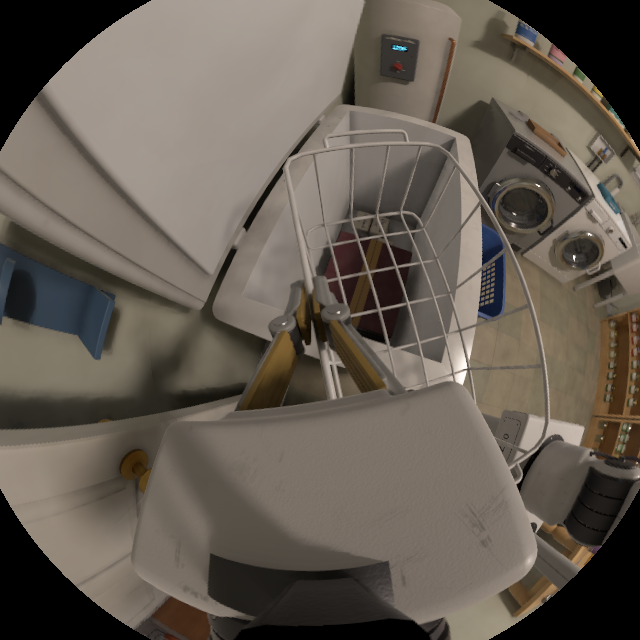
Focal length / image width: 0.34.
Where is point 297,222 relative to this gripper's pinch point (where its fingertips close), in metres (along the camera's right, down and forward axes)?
(-0.012, -0.066, -0.001)

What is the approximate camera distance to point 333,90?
39.0 cm

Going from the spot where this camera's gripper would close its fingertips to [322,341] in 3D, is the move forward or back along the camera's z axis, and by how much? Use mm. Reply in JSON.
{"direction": "back", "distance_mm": 30}

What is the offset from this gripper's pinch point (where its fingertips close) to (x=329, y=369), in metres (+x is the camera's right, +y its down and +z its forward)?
(0.013, 0.050, -0.026)

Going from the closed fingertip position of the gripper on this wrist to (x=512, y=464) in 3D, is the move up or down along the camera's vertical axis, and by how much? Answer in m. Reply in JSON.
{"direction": "down", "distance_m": 0.145}

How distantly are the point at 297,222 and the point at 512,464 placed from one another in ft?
0.956

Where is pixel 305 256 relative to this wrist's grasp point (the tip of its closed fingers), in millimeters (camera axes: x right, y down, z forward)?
(-4, -33, -8)

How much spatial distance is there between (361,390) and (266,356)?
49 millimetres

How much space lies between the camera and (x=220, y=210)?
0.891ft

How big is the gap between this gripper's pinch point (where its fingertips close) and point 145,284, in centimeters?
20.9

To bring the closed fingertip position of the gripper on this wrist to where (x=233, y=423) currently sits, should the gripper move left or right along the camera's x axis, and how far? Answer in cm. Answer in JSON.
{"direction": "left", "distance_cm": 1.8}

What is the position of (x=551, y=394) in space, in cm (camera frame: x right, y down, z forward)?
(174.6, 56.2, 89.7)

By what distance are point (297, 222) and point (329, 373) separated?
0.124 m

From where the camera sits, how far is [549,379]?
0.925 m

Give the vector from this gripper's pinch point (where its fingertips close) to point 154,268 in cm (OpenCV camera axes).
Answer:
(-18.7, -4.4, 2.8)

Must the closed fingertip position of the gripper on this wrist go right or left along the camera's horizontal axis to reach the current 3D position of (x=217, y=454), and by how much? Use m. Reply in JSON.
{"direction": "left", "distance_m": 0.020}

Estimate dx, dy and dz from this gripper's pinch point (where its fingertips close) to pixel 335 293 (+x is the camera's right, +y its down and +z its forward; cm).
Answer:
(6.2, -7.8, 60.0)

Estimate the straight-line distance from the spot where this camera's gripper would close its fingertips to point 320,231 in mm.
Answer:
677

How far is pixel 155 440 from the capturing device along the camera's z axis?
9.36 inches

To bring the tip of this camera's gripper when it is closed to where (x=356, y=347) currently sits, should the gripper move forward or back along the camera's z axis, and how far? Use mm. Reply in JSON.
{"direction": "back", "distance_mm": 76}
